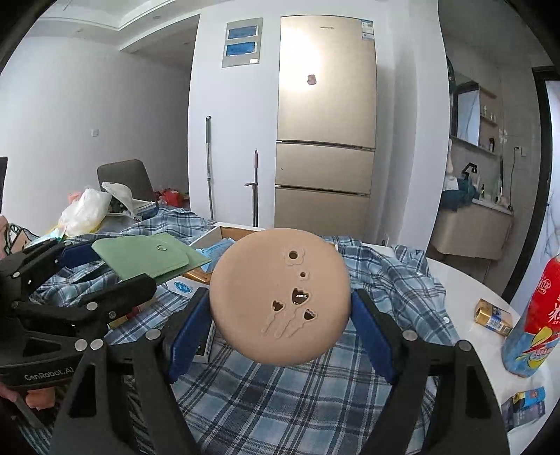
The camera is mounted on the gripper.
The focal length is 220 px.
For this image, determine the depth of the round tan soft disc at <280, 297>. Seen from the camera, the round tan soft disc at <280, 297> lies at a depth of 10.8 centimeters.
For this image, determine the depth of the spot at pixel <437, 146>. Seen from the camera, the spot at pixel <437, 146> lies at a depth of 92.3 centimeters.
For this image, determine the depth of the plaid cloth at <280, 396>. Seen from the camera, the plaid cloth at <280, 396> lies at a depth of 16.2 centimeters.
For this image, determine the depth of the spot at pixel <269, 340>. Seen from the camera, the spot at pixel <269, 340> lies at a depth of 9.4 centimeters.
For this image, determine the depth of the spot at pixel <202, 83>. Seen from the camera, the spot at pixel <202, 83> lies at a depth of 144.1 centimeters.
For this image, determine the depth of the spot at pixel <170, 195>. Seen from the camera, the spot at pixel <170, 195> lies at a depth of 273.5 centimeters.
